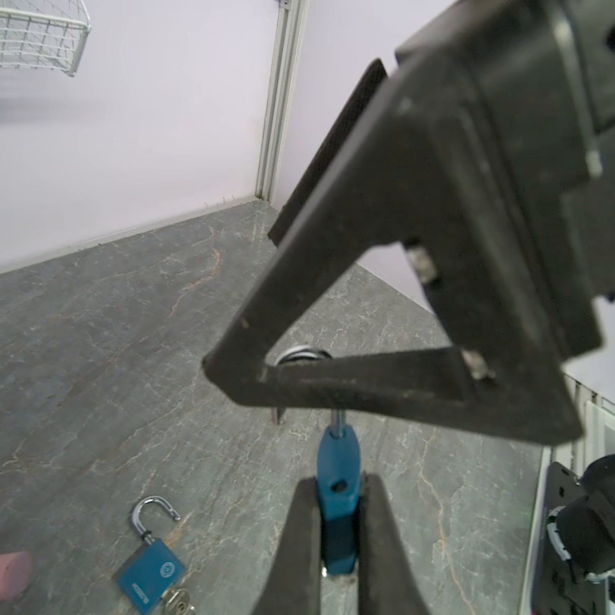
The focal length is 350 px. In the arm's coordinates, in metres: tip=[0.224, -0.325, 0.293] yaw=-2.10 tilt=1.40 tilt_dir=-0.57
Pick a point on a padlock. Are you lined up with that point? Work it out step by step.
Padlock: at (149, 581)
Going straight down, the gripper lands at: (329, 502)
Offset right in the image ≈ -0.080 m
Offset up in the image ≈ 0.052 m (measured parallel to the ground, though from here the point appears below the landing spot)
Image right, in the arm's axes = (cos(yaw), sin(yaw)) = (cos(-2.10), sin(-2.10)) = (-0.505, -0.863)
Image up, in the arm's axes = (-sin(yaw), cos(yaw)) = (0.863, -0.505)
Move = offset right × image right + offset up × image up = -0.080 × (-0.505, -0.863) + 0.052 × (0.863, -0.505) = (0.085, 0.043) m
New position = tip + move = (0.224, -0.325) + (0.085, 0.043) = (0.309, -0.282) m
Length of the move = √(0.085² + 0.043²) = 0.095 m
Lined up (within 0.02 m)? 0.095 ≥ 0.02, so no
